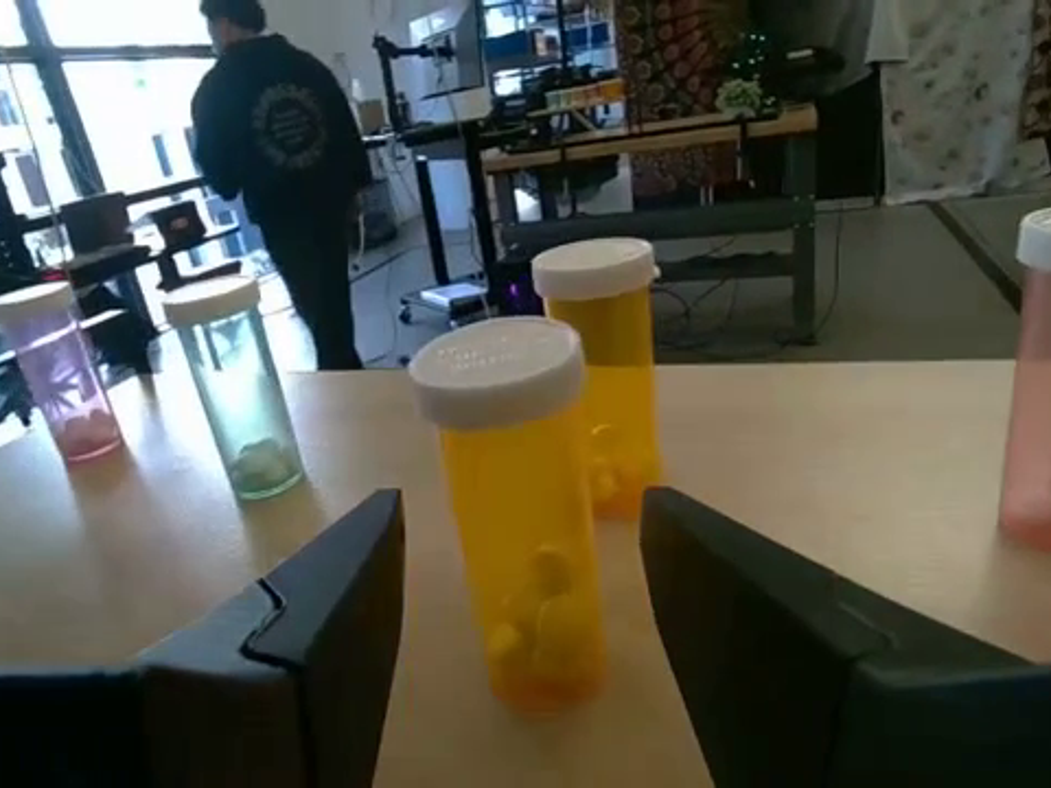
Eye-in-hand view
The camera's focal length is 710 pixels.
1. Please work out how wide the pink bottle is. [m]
approx. 0.023 meters
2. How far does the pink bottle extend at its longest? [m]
approx. 0.066 meters
